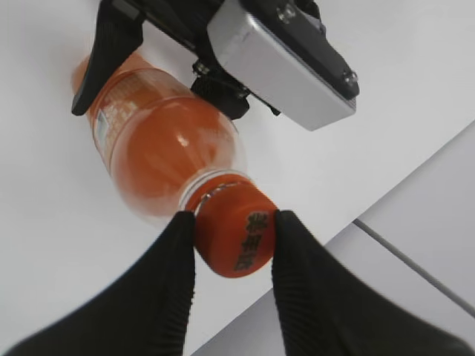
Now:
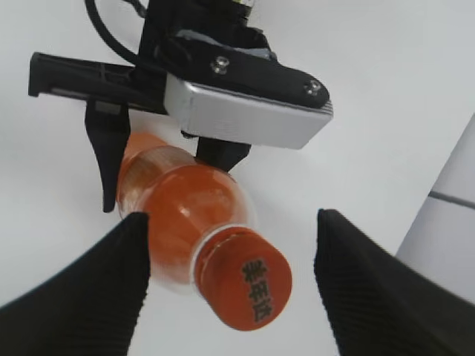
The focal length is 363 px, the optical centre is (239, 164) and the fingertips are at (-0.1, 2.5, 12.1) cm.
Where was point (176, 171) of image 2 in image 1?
[180, 100]
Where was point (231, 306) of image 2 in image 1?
[222, 250]
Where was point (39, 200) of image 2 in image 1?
out of view
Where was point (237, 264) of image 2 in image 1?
[245, 210]
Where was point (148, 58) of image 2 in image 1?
out of view
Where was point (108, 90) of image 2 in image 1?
out of view
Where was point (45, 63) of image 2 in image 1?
out of view
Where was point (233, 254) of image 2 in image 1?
[242, 199]
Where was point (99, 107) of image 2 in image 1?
[117, 3]
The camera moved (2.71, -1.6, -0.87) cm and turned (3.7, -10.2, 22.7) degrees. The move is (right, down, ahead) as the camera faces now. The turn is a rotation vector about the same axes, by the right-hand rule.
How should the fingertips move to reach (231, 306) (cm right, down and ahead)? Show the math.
Match in image 1: (222, 250)
Lens distortion: small
With the camera's turn undone = (222, 250) rotated by (-3.7, 10.2, -22.7) degrees = (326, 263)
Disparity in x = 326 - 231 = 95 px
Pixels from centre = 326 - 239 = 87 px
Depth = (focal length * move right - pixels from centre * move ahead) / disparity = (363 * 2.71 - 87 * (-0.87)) / 95 = (983.73 - (-75.69)) / 95 = 1059.42 / 95 = 11.2 cm
Right of the camera = (x - centre x) * depth / focal length = (231 - 239) * 11.2 / 363 = -0.2 cm
Down from the camera = (y - centre y) * depth / focal length = (306 - 164) * 11.2 / 363 = 4.4 cm
From the fingertips = (right, down, depth) - fingertips = (-0.2, 4.4, 11.2) - (-0.1, 2.5, 12.1) = (-0.1, 1.9, -0.9) cm
Would the fingertips close on that exact spot? maybe
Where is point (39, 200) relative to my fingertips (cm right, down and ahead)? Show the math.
Match in image 1: out of view, so can't triangulate
Depth by eye ~ 30.7 cm
Right of the camera ~ -16.7 cm
Down from the camera ~ 3.0 cm
From the fingertips = (right, down, depth) - fingertips = (-16.7, 3.0, 30.7) - (-0.1, 2.5, 12.1) = (-16.6, 0.5, 18.6) cm
Would the fingertips close on that exact spot? no
